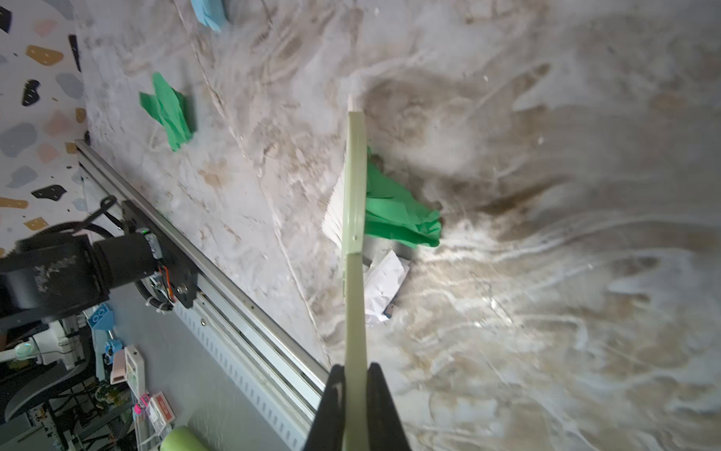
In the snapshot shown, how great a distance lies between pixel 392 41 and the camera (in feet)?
0.518

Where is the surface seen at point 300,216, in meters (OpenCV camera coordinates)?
(-0.052, -0.007, 0.227)

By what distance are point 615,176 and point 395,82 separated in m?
0.119

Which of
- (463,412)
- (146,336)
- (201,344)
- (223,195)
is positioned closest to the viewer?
(463,412)

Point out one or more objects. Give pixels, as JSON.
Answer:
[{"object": "brush", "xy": [353, 176]}]

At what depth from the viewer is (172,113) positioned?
0.265 m

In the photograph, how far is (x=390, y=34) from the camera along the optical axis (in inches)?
6.20

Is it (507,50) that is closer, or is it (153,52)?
(507,50)

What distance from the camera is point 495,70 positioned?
0.135 meters

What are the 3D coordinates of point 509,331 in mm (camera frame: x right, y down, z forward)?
(87, 59, 158)

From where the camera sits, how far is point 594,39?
0.377 feet

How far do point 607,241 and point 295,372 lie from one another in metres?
0.278

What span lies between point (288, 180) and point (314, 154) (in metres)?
0.037

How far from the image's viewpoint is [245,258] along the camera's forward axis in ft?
0.933

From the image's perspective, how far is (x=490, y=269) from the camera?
0.156m

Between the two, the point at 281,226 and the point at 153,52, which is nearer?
the point at 281,226

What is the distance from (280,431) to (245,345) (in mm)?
105

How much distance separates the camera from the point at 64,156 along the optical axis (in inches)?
19.50
